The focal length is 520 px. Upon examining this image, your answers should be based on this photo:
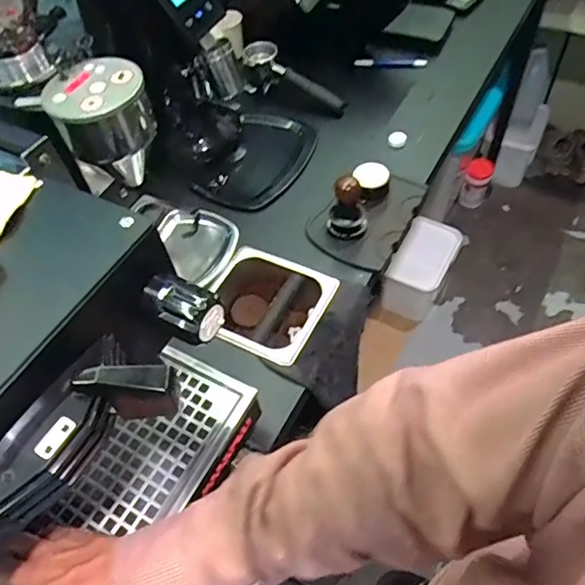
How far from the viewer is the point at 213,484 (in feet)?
1.852

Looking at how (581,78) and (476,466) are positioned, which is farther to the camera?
(581,78)

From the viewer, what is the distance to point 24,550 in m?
0.442

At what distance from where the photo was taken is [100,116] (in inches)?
23.72

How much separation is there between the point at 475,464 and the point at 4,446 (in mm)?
287

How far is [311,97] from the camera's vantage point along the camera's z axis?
100.2 centimetres

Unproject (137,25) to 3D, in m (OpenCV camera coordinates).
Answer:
(-0.240, -0.415, 0.803)

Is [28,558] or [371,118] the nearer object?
[28,558]

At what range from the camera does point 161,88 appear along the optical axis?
0.882m

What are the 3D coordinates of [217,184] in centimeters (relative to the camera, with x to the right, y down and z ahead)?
(-13.5, -19.5, 93.4)

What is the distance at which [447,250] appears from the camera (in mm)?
1823

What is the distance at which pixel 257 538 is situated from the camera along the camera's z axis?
37.1cm

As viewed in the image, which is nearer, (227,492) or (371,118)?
(227,492)

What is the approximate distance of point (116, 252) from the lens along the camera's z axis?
14.45 inches

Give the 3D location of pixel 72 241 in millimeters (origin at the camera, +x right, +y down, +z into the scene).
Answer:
(-158, -36, 372)

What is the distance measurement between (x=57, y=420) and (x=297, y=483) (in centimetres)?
17.0

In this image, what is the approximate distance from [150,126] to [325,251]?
31.8 centimetres

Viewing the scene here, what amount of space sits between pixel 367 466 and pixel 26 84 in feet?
2.012

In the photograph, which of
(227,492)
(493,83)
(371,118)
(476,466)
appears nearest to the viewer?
(476,466)

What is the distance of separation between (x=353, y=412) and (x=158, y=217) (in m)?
0.551

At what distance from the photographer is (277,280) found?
0.839 metres

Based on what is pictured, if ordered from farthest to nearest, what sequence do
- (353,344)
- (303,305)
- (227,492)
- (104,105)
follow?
(303,305)
(353,344)
(104,105)
(227,492)

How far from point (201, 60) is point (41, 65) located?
23.2 centimetres
